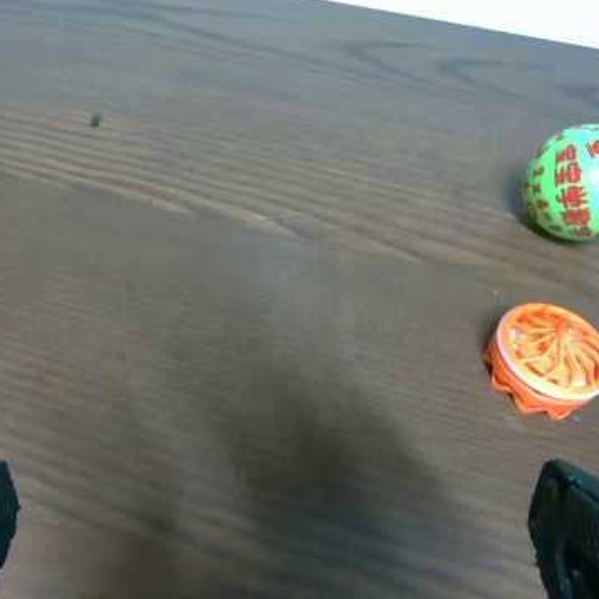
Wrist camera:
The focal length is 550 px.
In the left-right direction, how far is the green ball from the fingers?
17.3 centimeters right
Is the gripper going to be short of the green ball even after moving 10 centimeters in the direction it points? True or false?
true
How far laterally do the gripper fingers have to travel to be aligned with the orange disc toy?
12.8 centimeters right
